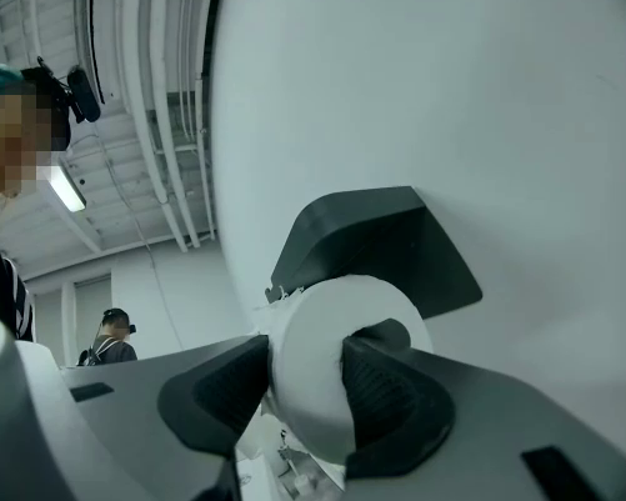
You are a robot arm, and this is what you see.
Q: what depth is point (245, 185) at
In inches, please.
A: 21.8in.
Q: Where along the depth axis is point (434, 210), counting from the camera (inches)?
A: 4.9in.
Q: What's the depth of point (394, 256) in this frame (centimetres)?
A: 16.5cm.
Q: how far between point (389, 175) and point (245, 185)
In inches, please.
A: 20.1in.
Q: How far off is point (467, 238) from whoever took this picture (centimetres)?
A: 10.8cm.
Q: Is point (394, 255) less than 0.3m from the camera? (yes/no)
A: Yes.
